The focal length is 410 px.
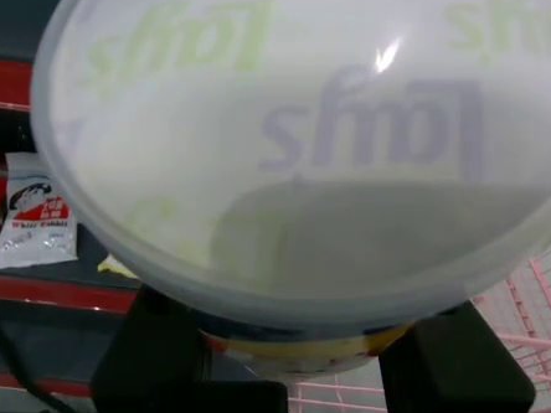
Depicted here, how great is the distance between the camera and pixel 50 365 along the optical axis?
940 millimetres

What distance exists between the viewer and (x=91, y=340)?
3.230ft

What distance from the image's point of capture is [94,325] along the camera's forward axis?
100.5 centimetres

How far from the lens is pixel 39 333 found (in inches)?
38.35

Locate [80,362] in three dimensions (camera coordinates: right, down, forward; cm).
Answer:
(-46.9, 37.6, 95.4)

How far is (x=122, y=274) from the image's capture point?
66.9 centimetres

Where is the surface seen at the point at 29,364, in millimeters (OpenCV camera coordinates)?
(-583, 374, 934)

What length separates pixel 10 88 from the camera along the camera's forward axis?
1.111 feet

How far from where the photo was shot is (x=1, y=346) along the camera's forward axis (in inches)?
37.19

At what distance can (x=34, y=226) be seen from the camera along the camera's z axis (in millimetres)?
670

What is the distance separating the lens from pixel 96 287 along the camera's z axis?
660mm
